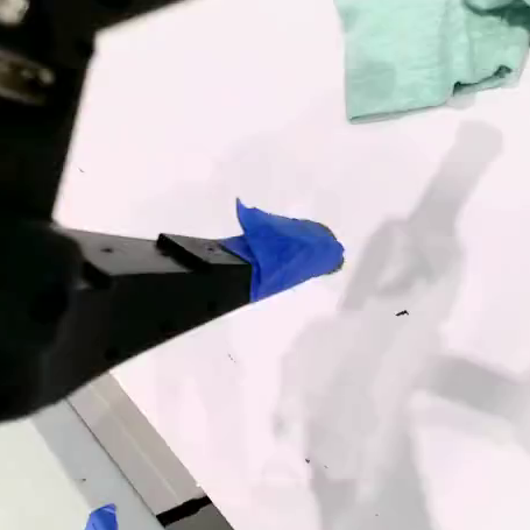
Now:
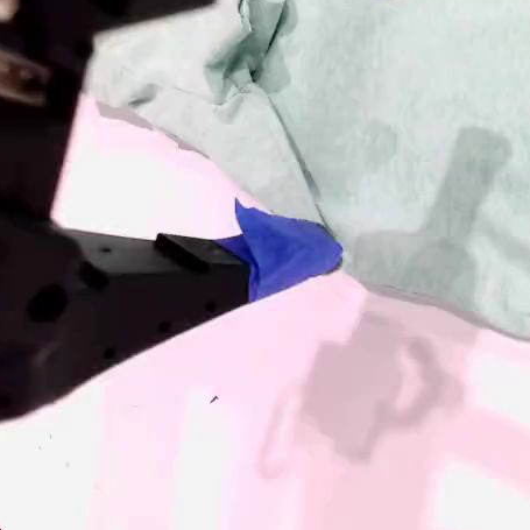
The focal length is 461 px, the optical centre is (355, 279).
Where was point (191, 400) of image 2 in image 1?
[387, 296]
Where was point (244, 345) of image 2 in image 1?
[492, 247]
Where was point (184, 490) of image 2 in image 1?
[362, 396]
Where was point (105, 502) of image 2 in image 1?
[241, 377]
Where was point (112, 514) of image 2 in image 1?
[251, 392]
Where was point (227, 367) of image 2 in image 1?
[457, 269]
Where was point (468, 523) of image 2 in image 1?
out of view
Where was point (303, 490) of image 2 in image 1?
out of view
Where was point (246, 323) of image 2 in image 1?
[502, 219]
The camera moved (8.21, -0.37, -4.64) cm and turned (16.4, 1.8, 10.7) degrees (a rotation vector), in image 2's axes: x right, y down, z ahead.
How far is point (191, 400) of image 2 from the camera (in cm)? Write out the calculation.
Match in image 1: (387, 296)
Lens distortion: small
Corrected for the turn = (387, 296) rotated by (-16.4, -1.8, -10.7) degrees = (389, 427)
Parallax in x = 389 − 191 = 198 px
Pixels from centre = 389 − 355 = 34 px
Depth = (focal length × move right − pixels from centre × move ahead) / parallax = (461 × 8.21 − 34 × (-4.64)) / 198 = (3784.81 − (-157.76)) / 198 = 3942.57 / 198 = 19.9 cm
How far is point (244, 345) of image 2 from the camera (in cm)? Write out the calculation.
Match in image 1: (492, 247)
Lens distortion: small
Corrected for the turn = (492, 247) rotated by (-16.4, -1.8, -10.7) degrees = (482, 355)
Parallax in x = 482 − 244 = 238 px
Pixels from centre = 482 − 355 = 127 px
Depth = (focal length × move right − pixels from centre × move ahead) / parallax = (461 × 8.21 − 127 × (-4.64)) / 238 = (3784.81 − (-589.28)) / 238 = 4374.09 / 238 = 18.4 cm
